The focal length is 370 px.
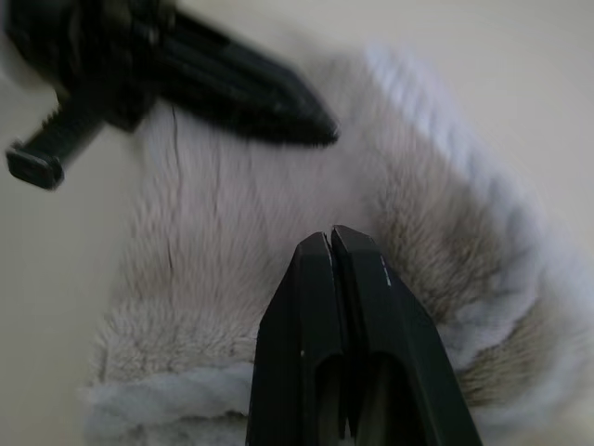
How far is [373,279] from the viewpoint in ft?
0.223

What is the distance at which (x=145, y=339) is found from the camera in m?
0.083

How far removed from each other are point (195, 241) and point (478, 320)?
0.237ft

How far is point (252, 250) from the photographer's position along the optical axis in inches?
4.03

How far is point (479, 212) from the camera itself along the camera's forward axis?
0.088m

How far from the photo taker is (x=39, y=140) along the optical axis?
0.364ft

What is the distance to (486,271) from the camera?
8.0 cm

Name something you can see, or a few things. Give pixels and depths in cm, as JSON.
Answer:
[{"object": "towel", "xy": [213, 252], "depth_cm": 10.0}]

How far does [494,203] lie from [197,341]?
77 millimetres

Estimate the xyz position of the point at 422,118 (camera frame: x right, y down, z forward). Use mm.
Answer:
(42, -34, 119)

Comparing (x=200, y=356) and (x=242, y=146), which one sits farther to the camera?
(x=242, y=146)

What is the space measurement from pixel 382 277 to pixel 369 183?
4.9cm

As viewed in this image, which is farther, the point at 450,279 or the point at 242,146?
the point at 242,146

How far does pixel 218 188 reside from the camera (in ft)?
0.382

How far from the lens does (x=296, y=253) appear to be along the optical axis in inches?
3.11

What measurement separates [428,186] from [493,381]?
0.050 m

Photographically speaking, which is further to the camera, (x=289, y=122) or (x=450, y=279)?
(x=289, y=122)

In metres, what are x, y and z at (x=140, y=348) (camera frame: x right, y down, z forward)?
(-0.034, 0.028, 0.081)
